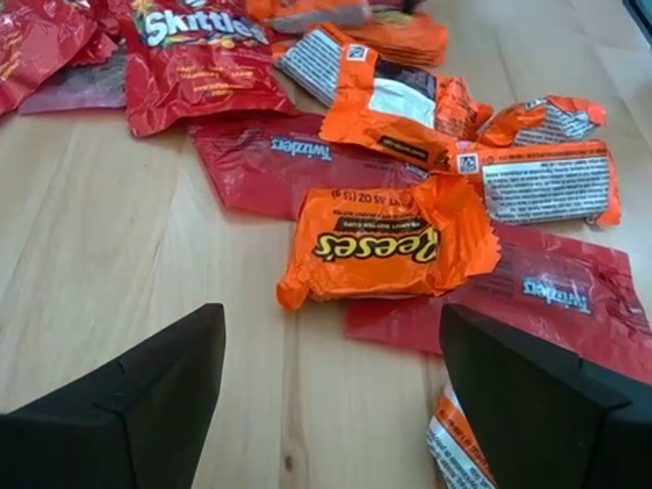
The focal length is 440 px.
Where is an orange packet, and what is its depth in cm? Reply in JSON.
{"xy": [387, 242], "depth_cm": 15.4}
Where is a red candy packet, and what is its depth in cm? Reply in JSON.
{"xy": [557, 291], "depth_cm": 16.1}
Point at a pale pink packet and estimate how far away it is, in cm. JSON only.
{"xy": [86, 87], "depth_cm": 19.2}
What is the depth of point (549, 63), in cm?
25.7
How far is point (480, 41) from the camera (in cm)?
26.0
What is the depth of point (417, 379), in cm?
14.7
